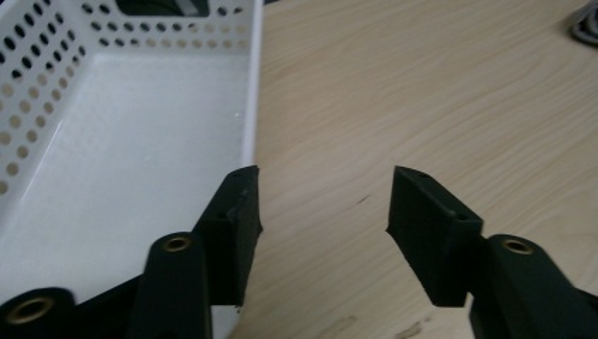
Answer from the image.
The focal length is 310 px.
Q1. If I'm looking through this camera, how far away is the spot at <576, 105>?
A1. 11 inches.

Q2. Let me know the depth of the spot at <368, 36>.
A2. 13 inches.

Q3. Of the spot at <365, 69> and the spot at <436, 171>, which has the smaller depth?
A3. The spot at <436, 171>.

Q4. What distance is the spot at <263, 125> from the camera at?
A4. 10 inches.

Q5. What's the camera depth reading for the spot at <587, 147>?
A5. 10 inches.

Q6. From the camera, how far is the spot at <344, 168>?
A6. 9 inches.

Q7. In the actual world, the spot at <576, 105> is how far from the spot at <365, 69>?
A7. 8 inches.

